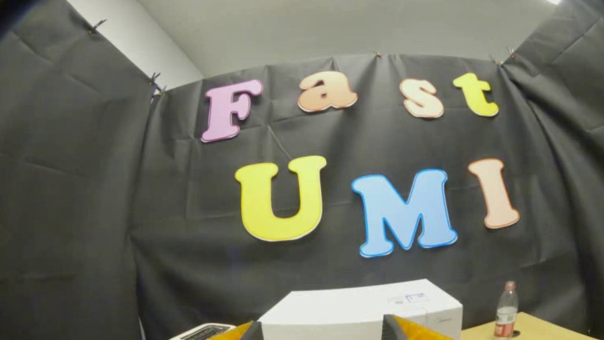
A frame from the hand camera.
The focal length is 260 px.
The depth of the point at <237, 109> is 44.7 inches.
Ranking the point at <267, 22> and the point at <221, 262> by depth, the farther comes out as the point at <267, 22>.
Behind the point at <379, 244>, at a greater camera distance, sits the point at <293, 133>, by 8.6 inches.
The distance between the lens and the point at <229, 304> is 30.2 inches.
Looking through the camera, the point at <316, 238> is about 33.4 inches away.
